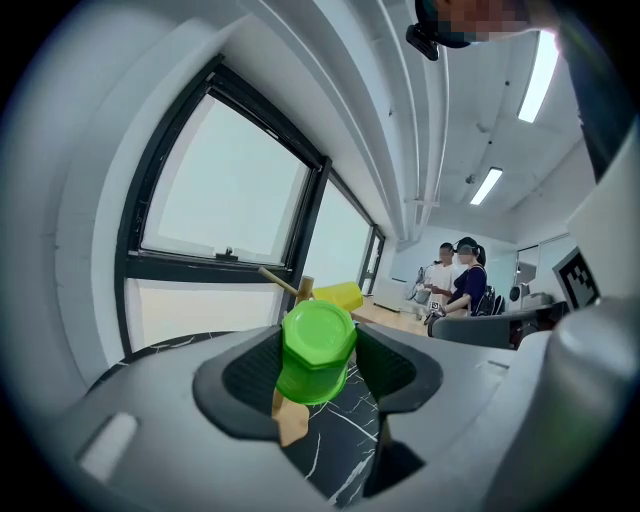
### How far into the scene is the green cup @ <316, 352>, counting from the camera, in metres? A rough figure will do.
~0.09 metres

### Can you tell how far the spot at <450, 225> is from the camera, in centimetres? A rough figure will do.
~327 centimetres

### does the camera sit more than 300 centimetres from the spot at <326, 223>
No

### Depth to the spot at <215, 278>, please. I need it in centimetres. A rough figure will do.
~60 centimetres

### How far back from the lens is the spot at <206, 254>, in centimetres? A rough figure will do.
~61 centimetres

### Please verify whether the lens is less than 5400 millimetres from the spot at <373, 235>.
Yes

